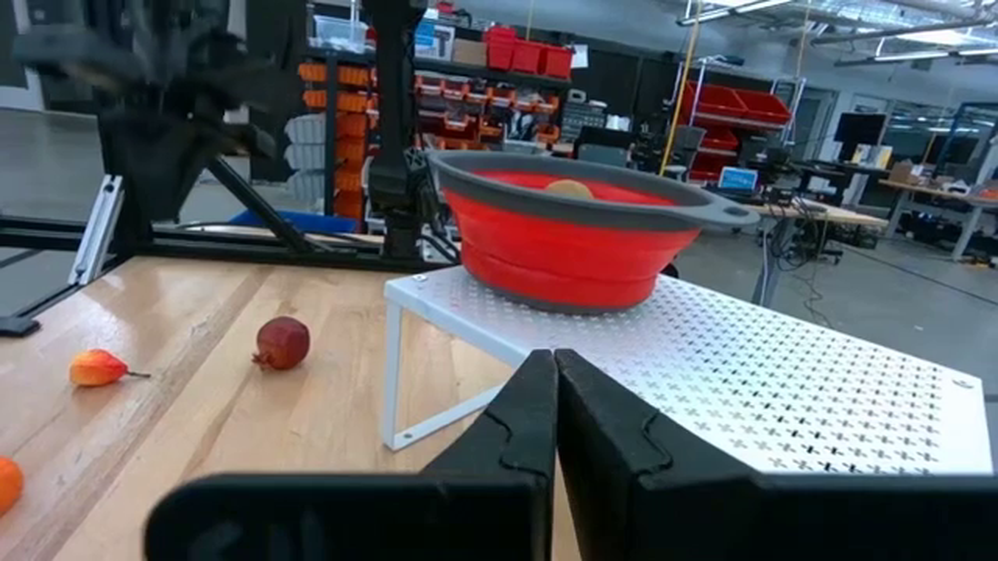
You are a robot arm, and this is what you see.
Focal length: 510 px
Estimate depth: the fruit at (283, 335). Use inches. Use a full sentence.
Looking through the camera, the fruit at (283, 335) is about 18 inches away.
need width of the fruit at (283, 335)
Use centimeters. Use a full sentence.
The true width of the fruit at (283, 335) is 4 centimeters.
